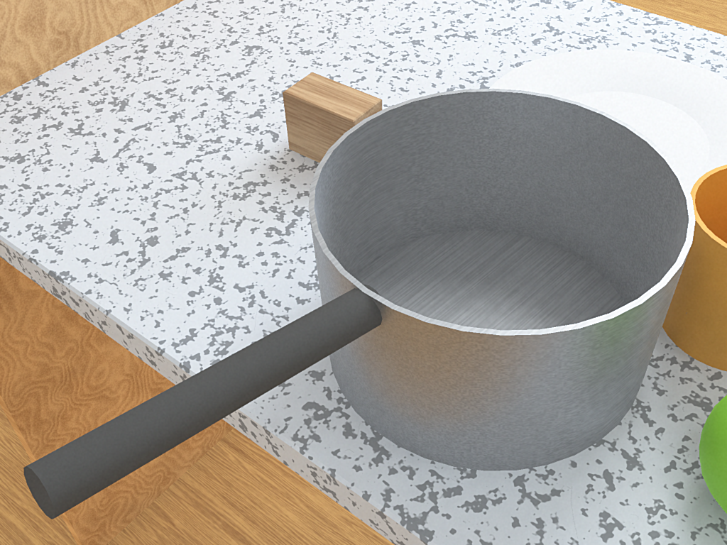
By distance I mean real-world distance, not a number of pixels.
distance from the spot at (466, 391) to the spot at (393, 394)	4 centimeters
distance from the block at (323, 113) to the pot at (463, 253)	15 centimeters
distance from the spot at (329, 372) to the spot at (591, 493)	16 centimeters
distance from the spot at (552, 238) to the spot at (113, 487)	78 centimeters
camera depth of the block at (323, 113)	63 centimeters
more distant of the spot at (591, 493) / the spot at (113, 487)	the spot at (113, 487)
